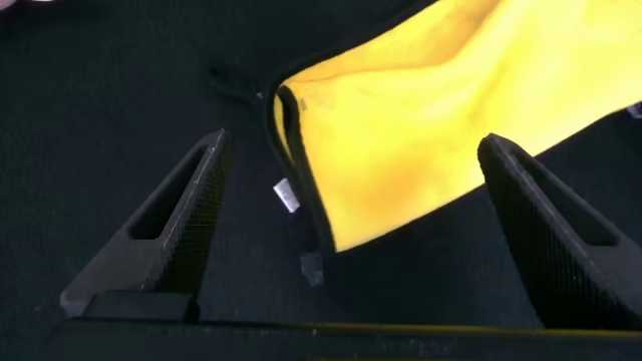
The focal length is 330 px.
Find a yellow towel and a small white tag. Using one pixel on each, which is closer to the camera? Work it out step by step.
Yellow towel: at (514, 68), depth ≈ 22.0 cm
Small white tag: at (282, 189), depth ≈ 24.6 cm
Depths: 22.0 < 24.6
Closer: yellow towel
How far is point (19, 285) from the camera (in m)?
0.217
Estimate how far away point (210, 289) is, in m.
0.237
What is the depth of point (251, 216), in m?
0.243
